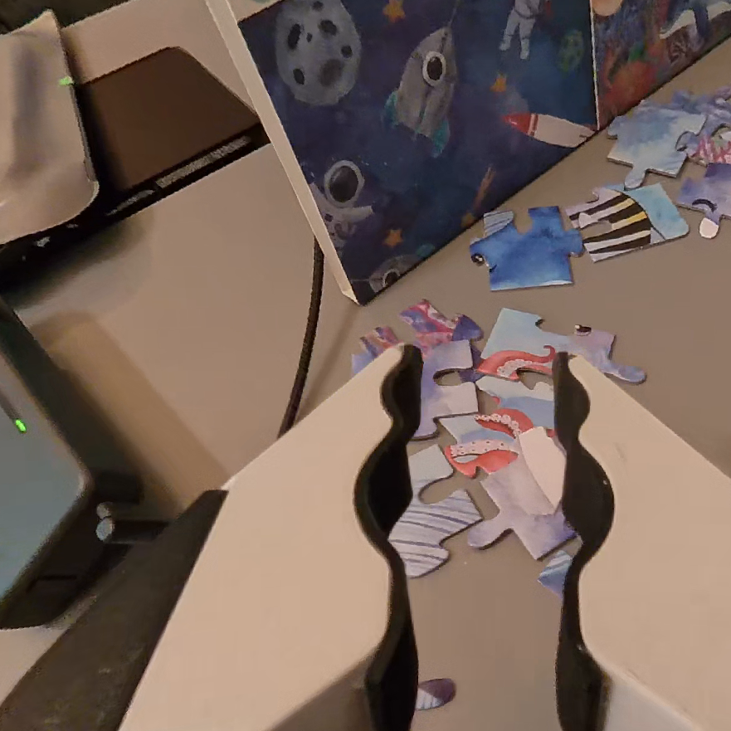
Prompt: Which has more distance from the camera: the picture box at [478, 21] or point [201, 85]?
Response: point [201, 85]

